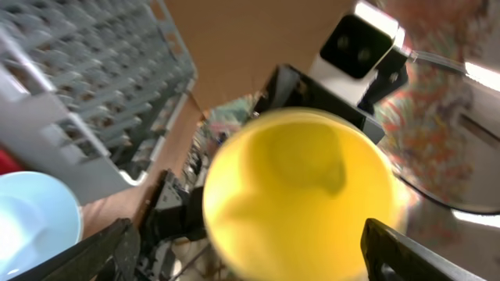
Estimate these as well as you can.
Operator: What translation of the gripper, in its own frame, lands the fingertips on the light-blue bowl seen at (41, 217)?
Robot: Left: 10.1 in; down: 5.8 in; forward: 6.4 in.
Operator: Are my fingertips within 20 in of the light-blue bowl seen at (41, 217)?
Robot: Yep.
